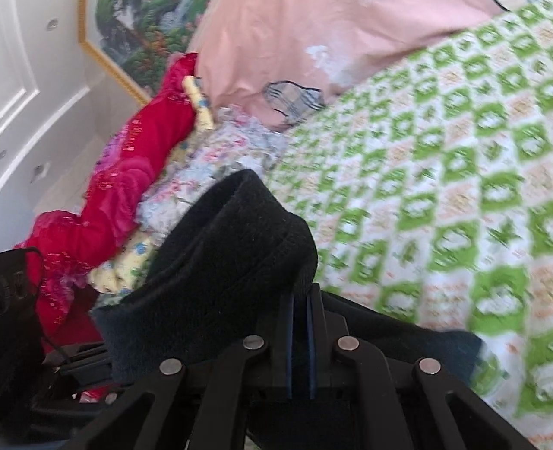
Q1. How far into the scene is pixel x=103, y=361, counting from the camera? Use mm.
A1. around 126 millimetres

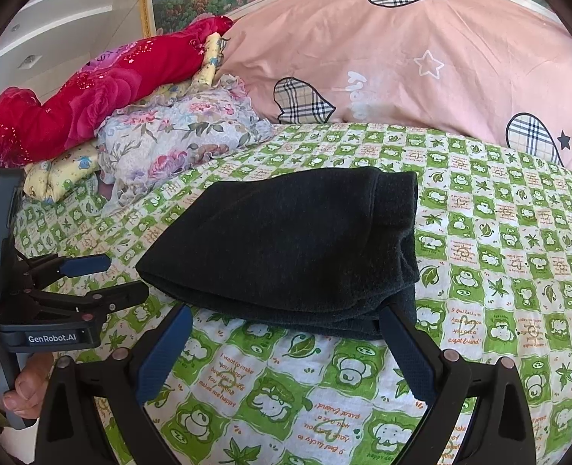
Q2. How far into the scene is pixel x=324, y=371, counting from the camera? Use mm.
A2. around 137 millimetres

